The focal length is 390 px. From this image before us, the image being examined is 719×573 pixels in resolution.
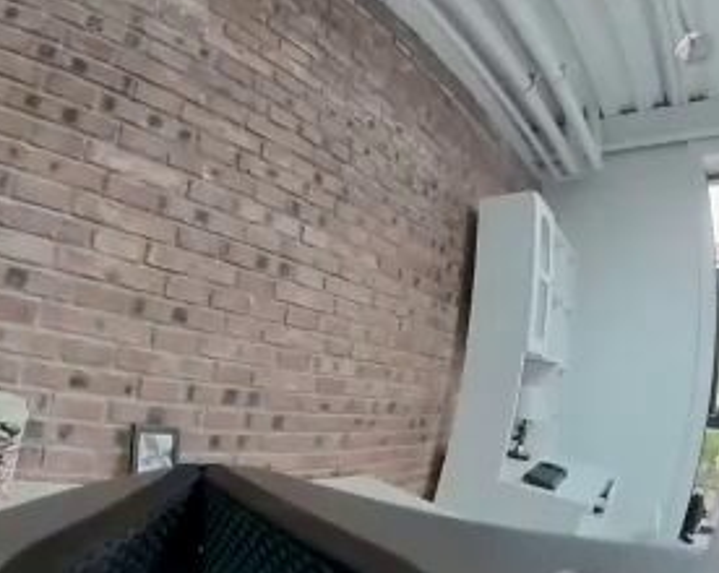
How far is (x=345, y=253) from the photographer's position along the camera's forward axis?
1.19 meters

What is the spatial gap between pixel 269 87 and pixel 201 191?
1.221 ft

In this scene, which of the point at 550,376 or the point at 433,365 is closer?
the point at 433,365

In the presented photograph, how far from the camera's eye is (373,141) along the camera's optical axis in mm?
1308

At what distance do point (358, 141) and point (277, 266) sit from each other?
1.718ft

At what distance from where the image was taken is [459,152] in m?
1.82

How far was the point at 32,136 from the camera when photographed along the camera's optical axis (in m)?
0.51

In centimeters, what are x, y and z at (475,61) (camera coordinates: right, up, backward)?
(56.8, 96.6, -171.2)

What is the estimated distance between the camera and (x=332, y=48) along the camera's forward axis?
3.842 ft

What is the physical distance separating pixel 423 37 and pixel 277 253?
1301 millimetres

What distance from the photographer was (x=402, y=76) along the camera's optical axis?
4.864ft

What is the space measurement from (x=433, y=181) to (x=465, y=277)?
45.0cm

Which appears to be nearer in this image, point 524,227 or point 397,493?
point 397,493

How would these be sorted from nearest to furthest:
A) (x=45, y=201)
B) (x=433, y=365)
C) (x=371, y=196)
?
(x=45, y=201), (x=371, y=196), (x=433, y=365)

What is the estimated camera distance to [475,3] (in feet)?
4.68

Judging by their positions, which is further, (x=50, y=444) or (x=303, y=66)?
(x=303, y=66)

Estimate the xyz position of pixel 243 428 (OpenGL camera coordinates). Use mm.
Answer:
(-264, -353, -913)

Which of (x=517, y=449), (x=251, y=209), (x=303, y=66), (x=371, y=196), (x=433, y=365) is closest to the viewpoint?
(x=251, y=209)

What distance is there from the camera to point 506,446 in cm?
151.3

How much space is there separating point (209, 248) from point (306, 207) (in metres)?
0.33

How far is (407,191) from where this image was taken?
1.46 meters

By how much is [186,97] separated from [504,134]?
2025 mm

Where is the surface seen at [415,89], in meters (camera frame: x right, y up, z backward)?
(0.258, 0.763, -1.551)
